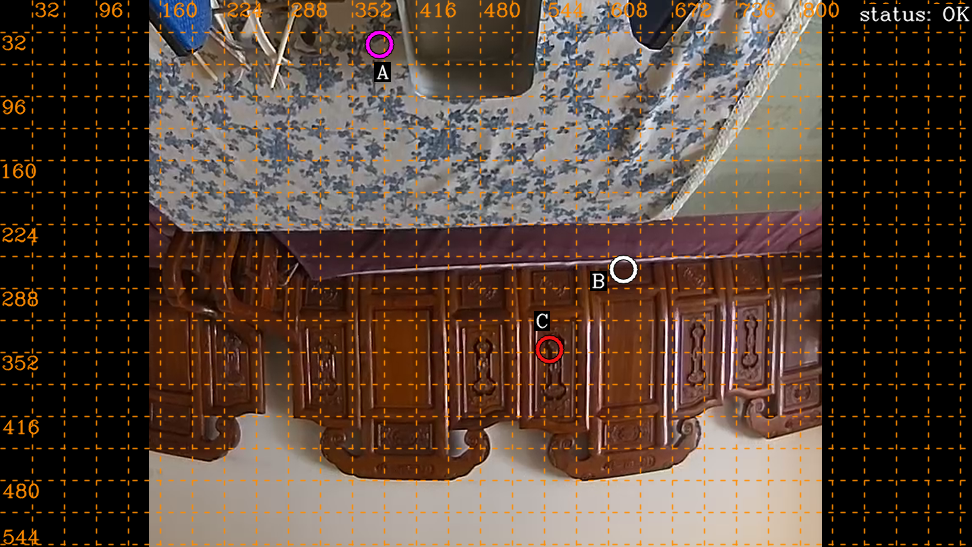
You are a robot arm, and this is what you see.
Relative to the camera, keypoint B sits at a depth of 1.64 m.
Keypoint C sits 1.61 m from the camera.
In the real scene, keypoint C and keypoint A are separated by 1.25 m, point to point.
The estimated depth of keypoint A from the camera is 0.50 m.
